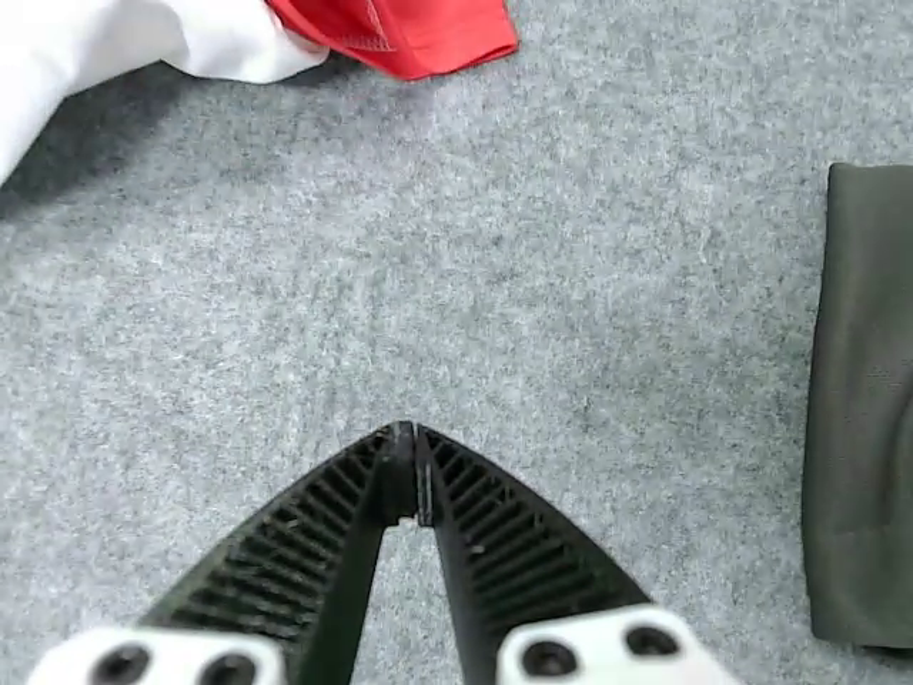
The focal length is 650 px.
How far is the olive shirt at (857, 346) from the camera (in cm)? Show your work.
Actual size ≈ 16.0 cm
Edge pixels: (857, 166), (857, 644)
Size in pixels = 644 - 166 = 478 px
Depth = focal length × actual size / size in pixels = 650 × 16.0 / 478 = 21.8 cm
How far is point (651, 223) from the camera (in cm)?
23.3
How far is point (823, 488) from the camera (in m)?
0.215
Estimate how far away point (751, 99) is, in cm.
23.4
